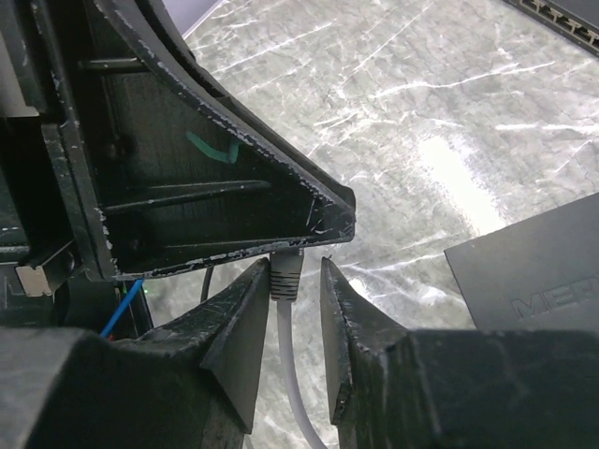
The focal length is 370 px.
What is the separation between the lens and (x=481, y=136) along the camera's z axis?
0.887 ft

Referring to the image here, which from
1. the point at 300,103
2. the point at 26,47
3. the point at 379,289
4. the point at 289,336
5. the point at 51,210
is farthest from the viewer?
the point at 300,103

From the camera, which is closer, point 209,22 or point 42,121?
point 42,121

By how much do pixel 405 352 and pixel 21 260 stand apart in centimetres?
10.6

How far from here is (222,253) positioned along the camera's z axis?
124 millimetres

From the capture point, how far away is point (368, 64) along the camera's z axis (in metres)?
0.323

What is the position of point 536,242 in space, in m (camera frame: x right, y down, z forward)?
(0.139, 0.012, 0.221)

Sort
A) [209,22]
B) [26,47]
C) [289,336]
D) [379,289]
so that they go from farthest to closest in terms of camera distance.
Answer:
1. [209,22]
2. [379,289]
3. [289,336]
4. [26,47]

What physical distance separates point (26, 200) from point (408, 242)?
23.9 cm

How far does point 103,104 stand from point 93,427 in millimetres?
92

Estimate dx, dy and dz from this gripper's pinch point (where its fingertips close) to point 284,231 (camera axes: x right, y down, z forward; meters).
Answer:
(-0.003, -0.015, -0.020)

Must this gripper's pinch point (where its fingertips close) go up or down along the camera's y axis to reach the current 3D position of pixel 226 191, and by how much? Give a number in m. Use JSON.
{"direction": "up", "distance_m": 0.028}

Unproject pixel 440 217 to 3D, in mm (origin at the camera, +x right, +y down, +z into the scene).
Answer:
(99, -4, 273)

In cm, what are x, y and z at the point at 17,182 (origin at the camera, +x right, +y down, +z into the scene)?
(-7.5, -1.0, 9.5)

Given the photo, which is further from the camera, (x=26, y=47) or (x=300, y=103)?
(x=300, y=103)

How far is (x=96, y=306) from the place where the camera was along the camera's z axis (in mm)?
365

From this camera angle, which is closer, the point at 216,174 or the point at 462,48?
the point at 216,174

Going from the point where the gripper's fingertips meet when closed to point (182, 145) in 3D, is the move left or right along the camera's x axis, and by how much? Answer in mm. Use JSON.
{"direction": "left", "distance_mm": 33}

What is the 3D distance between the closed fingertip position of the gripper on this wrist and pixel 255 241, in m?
0.027

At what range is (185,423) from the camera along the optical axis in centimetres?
6.0

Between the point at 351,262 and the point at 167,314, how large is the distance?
0.676 feet

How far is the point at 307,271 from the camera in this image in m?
0.314

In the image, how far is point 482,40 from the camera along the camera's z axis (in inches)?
11.10

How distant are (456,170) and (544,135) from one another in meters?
0.061

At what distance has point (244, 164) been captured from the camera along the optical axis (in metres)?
0.118

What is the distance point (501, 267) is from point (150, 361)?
0.231 meters

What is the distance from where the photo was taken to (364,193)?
303 millimetres
